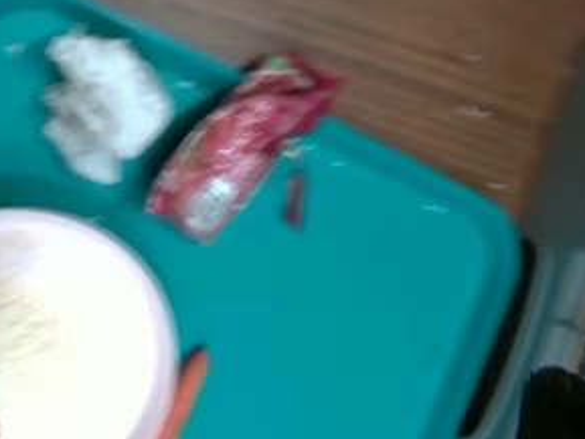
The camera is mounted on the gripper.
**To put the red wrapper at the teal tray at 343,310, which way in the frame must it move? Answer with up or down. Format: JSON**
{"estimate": "down"}

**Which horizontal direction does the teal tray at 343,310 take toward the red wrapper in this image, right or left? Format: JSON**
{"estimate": "left"}

